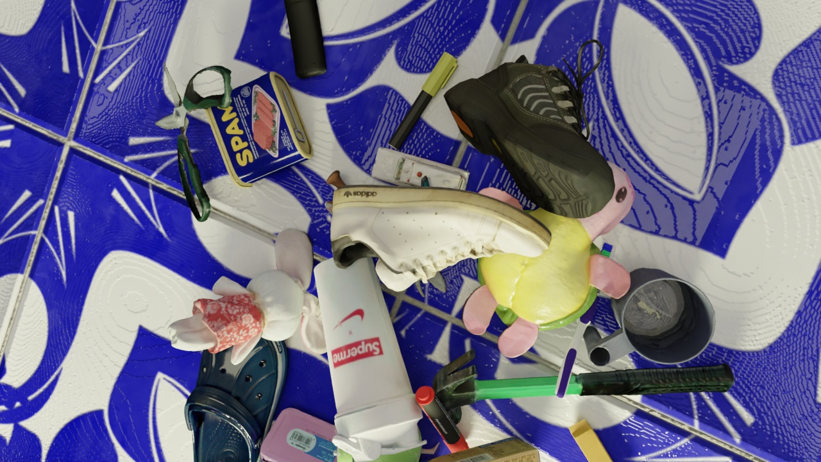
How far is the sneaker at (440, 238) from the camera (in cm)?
60.1
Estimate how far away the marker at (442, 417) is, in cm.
65.9
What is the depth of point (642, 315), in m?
0.57
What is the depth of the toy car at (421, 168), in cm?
68.2
